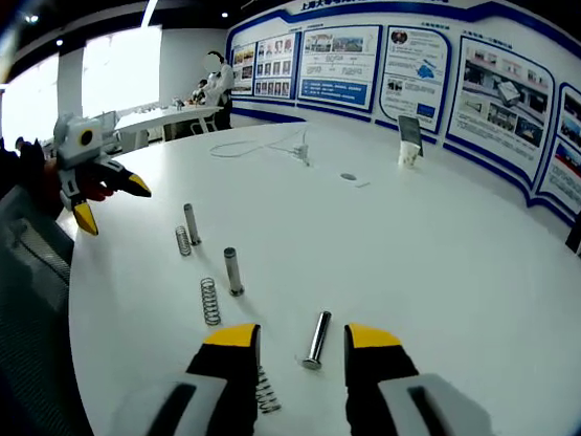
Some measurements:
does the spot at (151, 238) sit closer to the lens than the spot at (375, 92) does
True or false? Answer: True
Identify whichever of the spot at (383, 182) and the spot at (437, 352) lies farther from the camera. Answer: spot at (383, 182)
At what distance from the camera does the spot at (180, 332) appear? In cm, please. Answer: 17.3
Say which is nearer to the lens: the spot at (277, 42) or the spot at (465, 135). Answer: spot at (465, 135)
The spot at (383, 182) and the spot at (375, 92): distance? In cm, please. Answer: 195.6
